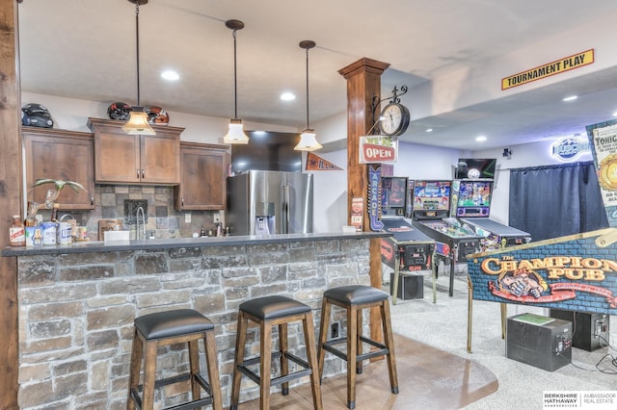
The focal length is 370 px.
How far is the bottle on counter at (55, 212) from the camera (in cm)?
210.5
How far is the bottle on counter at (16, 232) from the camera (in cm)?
185.0
